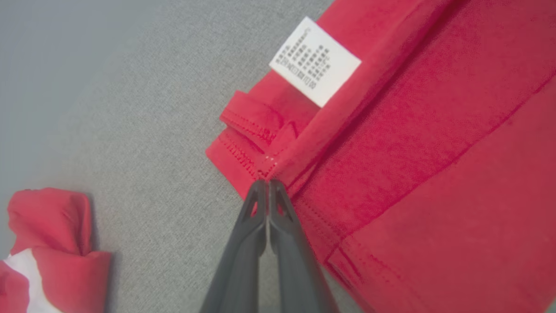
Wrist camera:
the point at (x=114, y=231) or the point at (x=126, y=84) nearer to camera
the point at (x=114, y=231)

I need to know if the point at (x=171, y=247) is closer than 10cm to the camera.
no

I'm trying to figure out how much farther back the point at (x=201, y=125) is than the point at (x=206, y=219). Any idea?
2cm

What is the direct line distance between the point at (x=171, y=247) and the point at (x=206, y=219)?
3cm

